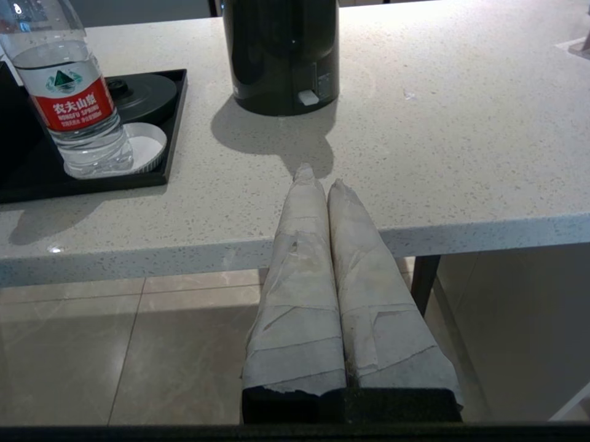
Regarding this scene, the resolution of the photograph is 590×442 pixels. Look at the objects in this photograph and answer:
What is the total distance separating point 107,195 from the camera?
352 millimetres

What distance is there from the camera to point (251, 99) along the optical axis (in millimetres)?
424

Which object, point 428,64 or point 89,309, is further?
point 89,309

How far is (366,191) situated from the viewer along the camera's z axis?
12.84 inches

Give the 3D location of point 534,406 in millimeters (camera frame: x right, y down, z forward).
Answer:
(475, 368, 779)

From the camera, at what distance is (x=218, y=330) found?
1.23 m

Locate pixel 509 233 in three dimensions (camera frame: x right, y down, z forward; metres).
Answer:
(0.164, 0.010, 0.302)

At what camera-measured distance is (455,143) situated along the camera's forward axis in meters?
0.36

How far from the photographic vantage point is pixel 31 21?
28.0 cm

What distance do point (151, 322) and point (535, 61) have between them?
120.3cm

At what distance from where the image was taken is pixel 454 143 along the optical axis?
36.5 cm

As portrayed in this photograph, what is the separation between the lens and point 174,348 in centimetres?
119.6

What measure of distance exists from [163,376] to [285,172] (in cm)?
99.9

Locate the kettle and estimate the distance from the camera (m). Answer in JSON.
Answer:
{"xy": [283, 56], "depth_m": 0.388}

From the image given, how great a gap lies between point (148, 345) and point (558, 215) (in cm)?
118.2

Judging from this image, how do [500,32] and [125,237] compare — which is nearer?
[125,237]

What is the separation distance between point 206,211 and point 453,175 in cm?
20.7

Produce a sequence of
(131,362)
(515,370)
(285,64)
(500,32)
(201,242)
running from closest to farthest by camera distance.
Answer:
1. (201,242)
2. (285,64)
3. (500,32)
4. (515,370)
5. (131,362)
